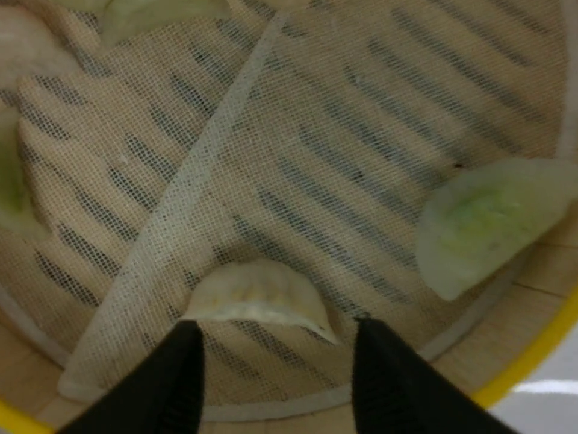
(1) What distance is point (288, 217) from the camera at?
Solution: I'd estimate 7.4 inches.
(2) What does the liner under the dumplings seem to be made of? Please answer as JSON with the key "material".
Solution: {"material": "woven mesh fabric"}
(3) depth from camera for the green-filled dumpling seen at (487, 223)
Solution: The depth is 7.0 inches.
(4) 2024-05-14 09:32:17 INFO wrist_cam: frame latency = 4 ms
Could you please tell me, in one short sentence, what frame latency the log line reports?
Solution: The log line reports a frame latency of 4 ms.
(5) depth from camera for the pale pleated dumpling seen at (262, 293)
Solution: That's 7.2 inches.
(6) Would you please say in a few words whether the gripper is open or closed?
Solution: The gripper is open.
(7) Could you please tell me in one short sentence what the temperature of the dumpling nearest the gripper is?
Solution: I can't tell the dumpling's temperature from a photo.
